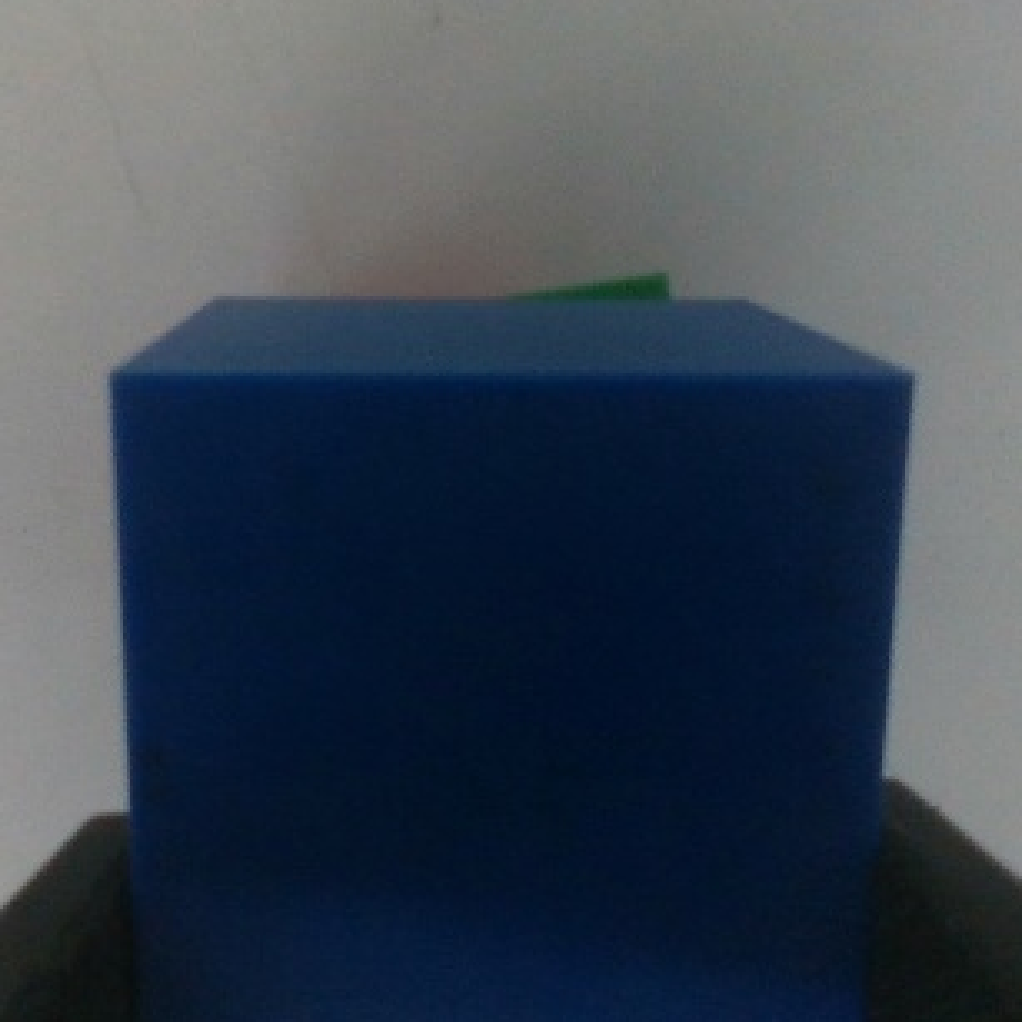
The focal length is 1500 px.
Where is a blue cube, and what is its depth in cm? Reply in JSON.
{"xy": [507, 520], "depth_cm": 10.1}
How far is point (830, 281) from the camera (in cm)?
25.7
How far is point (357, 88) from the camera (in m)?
0.252
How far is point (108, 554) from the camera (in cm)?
25.9
